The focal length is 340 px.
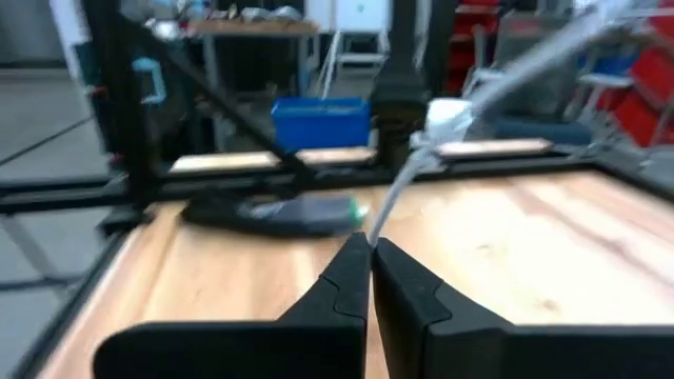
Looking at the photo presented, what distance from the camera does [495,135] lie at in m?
1.930

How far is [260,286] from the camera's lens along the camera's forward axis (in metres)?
0.319

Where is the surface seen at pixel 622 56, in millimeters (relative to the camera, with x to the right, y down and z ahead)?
(2234, -1063, 2655)

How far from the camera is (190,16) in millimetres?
2356

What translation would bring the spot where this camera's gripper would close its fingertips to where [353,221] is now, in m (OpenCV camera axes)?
(0.006, 0.016, 0.281)

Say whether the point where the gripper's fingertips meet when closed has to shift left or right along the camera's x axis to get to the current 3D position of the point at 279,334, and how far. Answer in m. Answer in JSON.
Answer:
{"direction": "left", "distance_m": 0.017}

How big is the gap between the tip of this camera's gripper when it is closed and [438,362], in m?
0.056

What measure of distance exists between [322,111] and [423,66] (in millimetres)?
2992

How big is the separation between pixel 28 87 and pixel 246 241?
6511 millimetres

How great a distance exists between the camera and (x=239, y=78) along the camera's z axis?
3176mm

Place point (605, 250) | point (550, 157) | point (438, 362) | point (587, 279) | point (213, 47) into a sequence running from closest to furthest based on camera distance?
point (438, 362) → point (587, 279) → point (605, 250) → point (550, 157) → point (213, 47)

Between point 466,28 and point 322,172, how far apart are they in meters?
4.319

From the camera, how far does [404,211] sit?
0.454 m

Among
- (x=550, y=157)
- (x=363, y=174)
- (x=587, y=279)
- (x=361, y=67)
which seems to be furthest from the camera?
(x=361, y=67)

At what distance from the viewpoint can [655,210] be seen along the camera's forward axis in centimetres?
46.6

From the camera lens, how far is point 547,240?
0.395 m

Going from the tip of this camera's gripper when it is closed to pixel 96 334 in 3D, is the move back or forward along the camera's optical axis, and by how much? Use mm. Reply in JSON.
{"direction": "forward", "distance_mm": 156}

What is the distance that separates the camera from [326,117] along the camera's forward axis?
1.880 metres

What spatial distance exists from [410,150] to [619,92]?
3057 millimetres

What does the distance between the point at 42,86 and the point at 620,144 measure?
711.7 cm

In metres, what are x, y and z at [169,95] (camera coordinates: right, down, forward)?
(-1.089, -0.617, 2.175)

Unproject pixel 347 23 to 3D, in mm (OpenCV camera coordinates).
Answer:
(106, -2138, 4328)

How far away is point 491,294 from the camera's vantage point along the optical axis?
31.2 cm

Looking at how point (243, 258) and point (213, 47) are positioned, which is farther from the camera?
point (213, 47)

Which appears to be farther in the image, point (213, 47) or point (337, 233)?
point (213, 47)

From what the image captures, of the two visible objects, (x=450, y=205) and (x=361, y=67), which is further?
(x=361, y=67)

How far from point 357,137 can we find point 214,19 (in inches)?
43.52
